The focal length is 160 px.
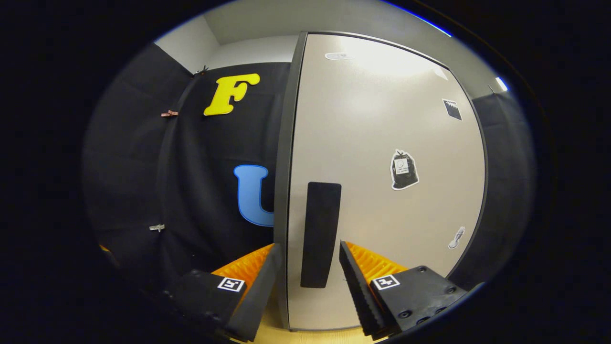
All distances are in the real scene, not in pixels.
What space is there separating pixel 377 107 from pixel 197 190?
815mm

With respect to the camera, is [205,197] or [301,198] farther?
[205,197]

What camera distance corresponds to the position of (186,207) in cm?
62.1

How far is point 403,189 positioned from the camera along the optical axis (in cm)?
15.6

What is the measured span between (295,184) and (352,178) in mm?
63

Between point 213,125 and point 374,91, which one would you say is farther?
point 213,125

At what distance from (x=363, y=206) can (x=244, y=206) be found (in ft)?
1.969

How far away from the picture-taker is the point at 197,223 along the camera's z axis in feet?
1.986

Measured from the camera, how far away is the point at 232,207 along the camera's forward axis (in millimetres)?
632

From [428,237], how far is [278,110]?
30.30 inches

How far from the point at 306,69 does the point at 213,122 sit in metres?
0.764

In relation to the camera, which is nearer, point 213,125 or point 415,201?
point 415,201

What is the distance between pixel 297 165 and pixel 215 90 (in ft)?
3.304

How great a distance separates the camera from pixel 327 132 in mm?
166

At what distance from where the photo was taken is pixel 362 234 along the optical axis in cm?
15.8

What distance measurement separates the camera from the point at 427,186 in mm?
153

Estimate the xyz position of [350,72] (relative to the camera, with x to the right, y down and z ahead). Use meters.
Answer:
(0.063, -0.169, 0.167)

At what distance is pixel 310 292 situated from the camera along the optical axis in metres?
0.159

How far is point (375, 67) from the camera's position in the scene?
16.3cm

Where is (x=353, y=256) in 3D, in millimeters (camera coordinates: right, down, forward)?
(39, 75, 105)

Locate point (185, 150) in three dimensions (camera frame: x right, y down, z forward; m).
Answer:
(-0.691, -0.166, 0.666)
